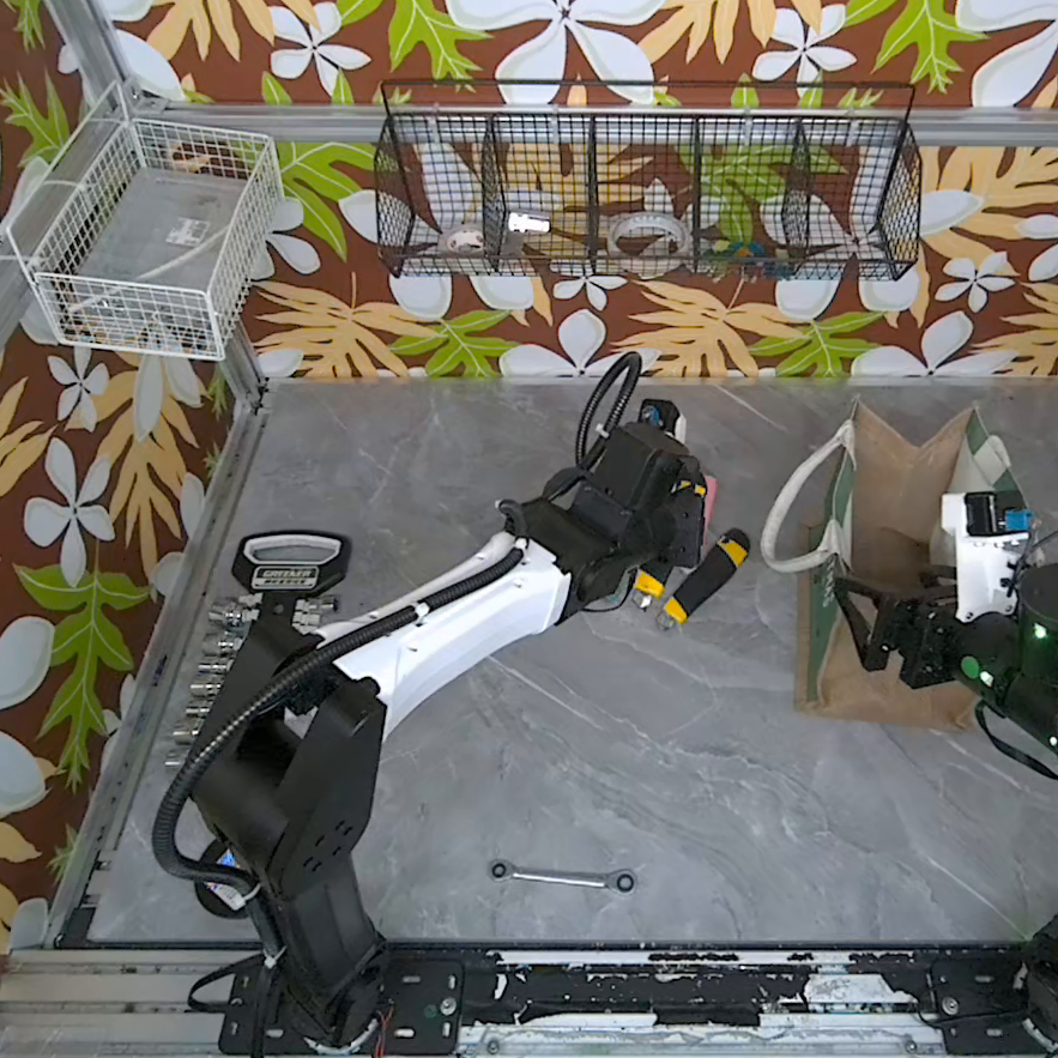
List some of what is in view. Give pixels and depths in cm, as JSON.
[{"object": "black wire basket", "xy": [719, 177], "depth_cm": 97.9}]
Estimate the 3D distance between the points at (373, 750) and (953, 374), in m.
1.012
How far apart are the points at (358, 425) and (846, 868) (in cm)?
79.7
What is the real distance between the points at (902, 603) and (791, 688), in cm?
35.7
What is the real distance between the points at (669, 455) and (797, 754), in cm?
40.2
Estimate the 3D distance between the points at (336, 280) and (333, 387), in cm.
17.9
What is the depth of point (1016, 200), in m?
1.036
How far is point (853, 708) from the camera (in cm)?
91.1
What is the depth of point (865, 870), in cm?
83.2
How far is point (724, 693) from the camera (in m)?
0.940
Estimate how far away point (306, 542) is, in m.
1.053
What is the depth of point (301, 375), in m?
1.256
